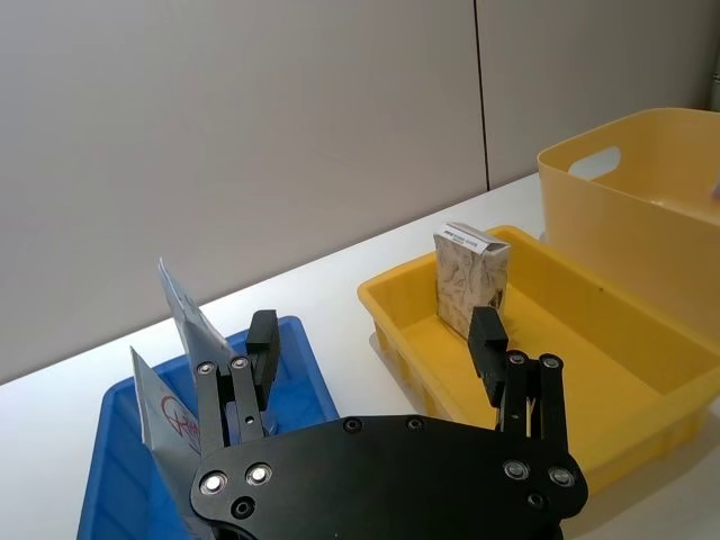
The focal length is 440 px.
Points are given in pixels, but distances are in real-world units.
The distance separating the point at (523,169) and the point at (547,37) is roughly 19.8 cm.
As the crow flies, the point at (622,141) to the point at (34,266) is 68.0 cm.
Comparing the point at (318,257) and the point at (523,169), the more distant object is the point at (523,169).
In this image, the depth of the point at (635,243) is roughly 39.5 cm.
